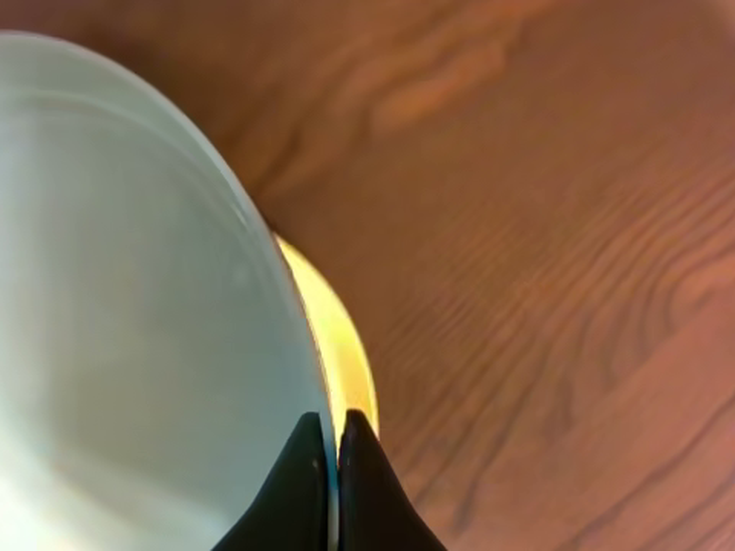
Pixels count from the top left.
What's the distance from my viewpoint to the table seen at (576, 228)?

Roughly 0.298 meters.

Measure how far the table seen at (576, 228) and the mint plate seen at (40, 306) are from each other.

About 0.273 meters.

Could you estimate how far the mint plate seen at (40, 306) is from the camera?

Roughly 0.122 meters.

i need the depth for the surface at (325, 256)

The camera is 0.247 meters from the surface at (325, 256).

